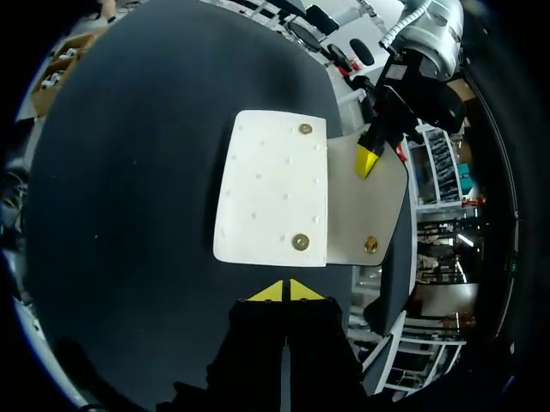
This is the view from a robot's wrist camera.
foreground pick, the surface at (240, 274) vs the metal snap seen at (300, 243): The metal snap seen at (300, 243).
